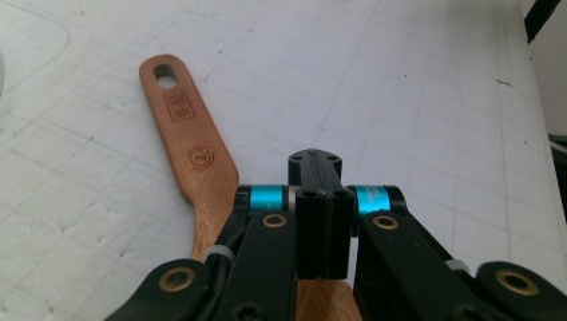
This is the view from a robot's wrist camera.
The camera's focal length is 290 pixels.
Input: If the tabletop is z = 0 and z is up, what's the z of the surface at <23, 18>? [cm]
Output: 0.0 cm.
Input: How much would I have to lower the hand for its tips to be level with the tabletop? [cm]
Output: 1.7 cm.
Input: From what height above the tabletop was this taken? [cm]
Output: 11.4 cm.
